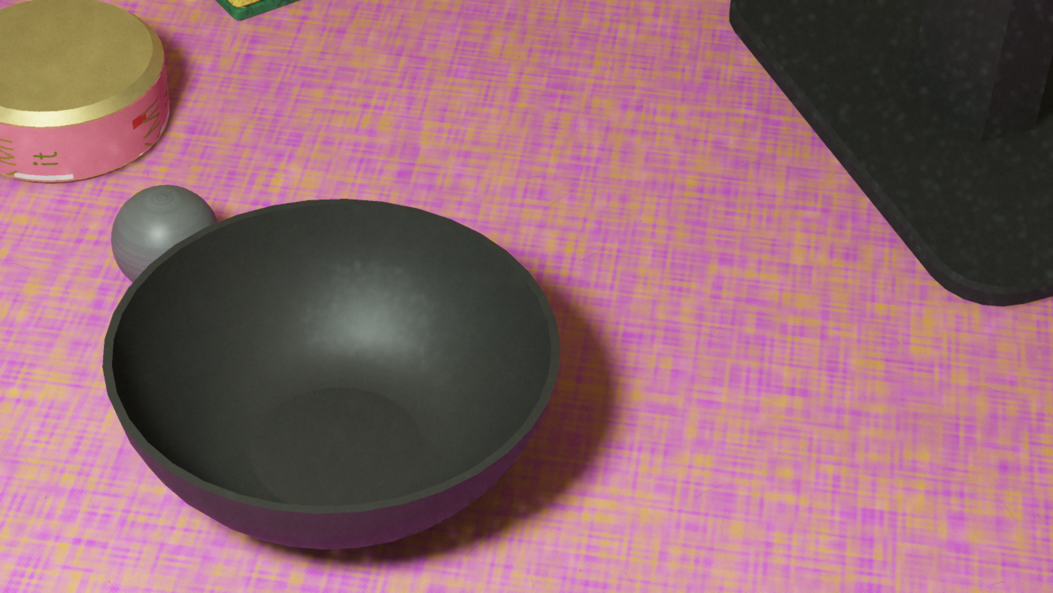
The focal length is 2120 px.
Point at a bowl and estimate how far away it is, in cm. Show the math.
Location: (332, 369)
Endpoints: (104, 374), (557, 374)
Apparent size = 557 - 104 = 453 px
Actual size: about 14.5 cm
Distance = focal length * actual size / apparent size = 2120 * 14.5 / 453 = 67.9 cm
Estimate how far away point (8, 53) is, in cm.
83.0
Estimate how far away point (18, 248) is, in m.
0.80
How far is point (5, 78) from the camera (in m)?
0.82
